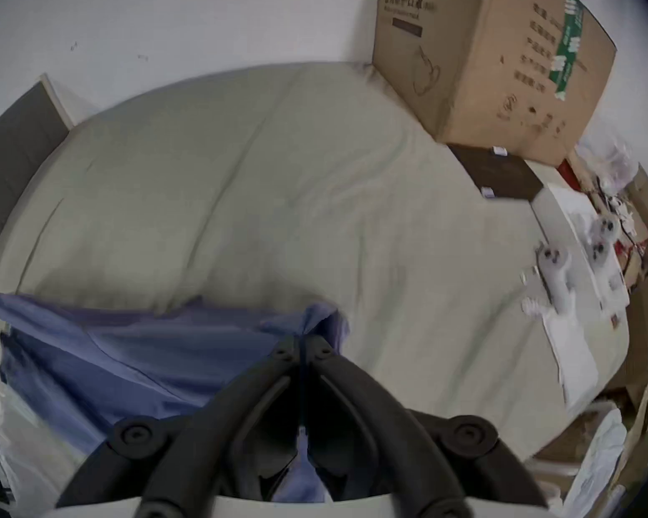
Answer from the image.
Question: Which sits in front relative to the camera, the spot at pixel column 287, row 388 or the spot at pixel column 285, row 273? Format: JSON
Answer: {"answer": "spot at pixel column 287, row 388"}

Question: Say the depth of the spot at pixel column 126, row 124. (Unit: mm) Format: JSON
Answer: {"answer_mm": 487}

Question: Need depth of the spot at pixel column 95, row 197 from the camera. (Unit: mm) Format: JSON
Answer: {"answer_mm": 332}

Question: The spot at pixel column 419, row 247 is further than the spot at pixel column 255, row 388 by how much (mm)? Format: JSON
Answer: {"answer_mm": 236}

Question: What depth does the camera see the spot at pixel column 384, row 341 at (mm)? Format: JSON
Answer: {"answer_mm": 244}

